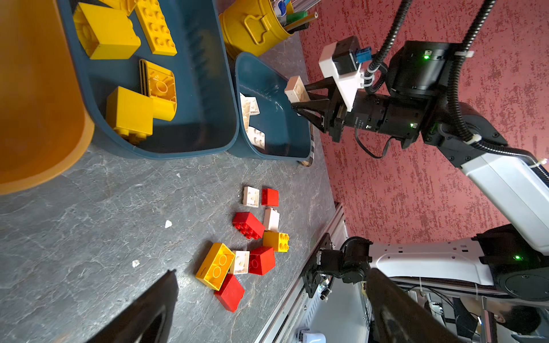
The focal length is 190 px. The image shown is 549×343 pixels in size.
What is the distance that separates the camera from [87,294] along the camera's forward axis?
0.175 metres

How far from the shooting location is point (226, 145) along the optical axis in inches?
9.79

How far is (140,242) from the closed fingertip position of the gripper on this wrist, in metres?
0.190

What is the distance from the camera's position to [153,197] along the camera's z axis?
0.760 feet

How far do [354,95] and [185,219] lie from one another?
0.292 m

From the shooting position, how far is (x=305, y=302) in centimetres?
47.3

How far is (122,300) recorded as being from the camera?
0.195 meters

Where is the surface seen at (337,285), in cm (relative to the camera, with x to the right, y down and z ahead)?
(21.9, 36.5, 65.1)

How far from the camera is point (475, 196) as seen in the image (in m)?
0.590

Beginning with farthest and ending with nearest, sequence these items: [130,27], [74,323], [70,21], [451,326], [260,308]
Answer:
[451,326], [260,308], [130,27], [74,323], [70,21]

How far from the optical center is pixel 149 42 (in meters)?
0.244

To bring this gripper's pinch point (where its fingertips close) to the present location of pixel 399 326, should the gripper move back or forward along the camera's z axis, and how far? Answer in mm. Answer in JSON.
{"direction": "back", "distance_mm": 21}

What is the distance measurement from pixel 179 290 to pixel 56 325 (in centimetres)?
10.5

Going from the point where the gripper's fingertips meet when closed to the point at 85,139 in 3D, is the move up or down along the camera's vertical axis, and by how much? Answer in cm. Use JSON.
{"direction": "up", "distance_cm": 7.2}

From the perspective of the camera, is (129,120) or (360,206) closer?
(129,120)

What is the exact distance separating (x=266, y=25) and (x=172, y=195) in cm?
28.2

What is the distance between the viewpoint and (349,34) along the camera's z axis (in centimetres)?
66.4

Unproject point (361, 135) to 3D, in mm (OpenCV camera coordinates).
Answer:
(330, -120, 719)

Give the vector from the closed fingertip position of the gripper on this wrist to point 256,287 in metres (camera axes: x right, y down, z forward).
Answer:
(-0.029, 0.148, 0.256)

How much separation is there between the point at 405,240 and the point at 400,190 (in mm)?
184

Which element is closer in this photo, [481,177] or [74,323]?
[74,323]

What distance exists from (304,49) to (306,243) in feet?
2.190

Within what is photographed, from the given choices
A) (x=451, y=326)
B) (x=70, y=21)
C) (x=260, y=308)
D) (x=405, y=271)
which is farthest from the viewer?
(x=451, y=326)

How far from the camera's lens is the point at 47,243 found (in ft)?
0.527

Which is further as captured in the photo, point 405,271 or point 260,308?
point 405,271

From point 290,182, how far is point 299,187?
49mm

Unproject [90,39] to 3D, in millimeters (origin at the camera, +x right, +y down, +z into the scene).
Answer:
(-172, -115, 182)
